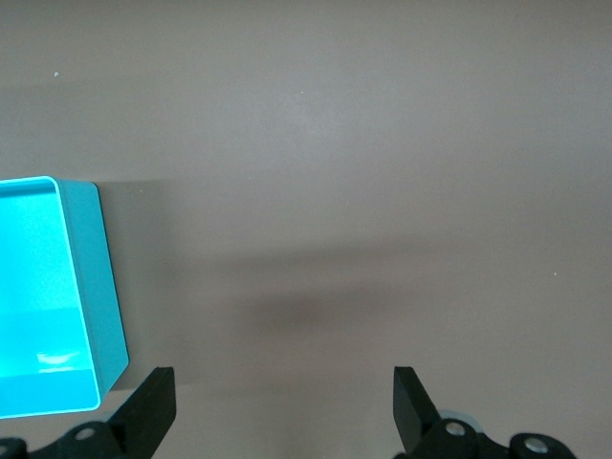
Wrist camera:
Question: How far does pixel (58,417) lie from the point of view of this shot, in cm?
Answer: 62.2 cm.

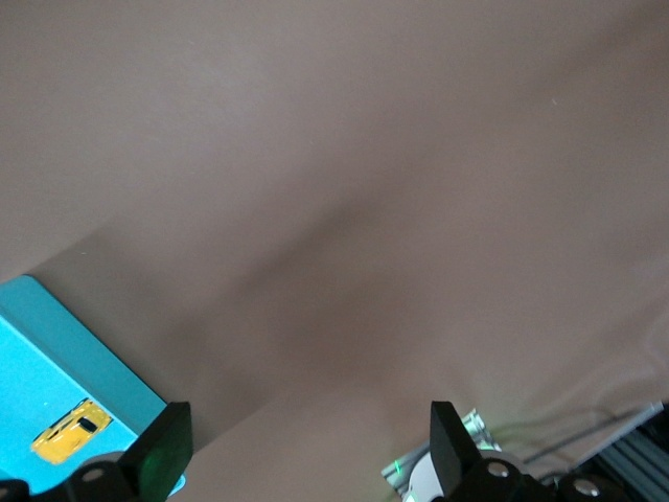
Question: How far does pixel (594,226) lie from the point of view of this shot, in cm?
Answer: 63.1 cm.

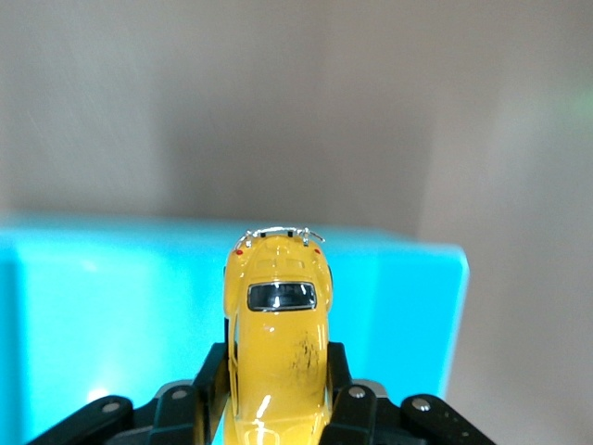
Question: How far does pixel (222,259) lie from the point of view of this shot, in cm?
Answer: 29.6 cm.

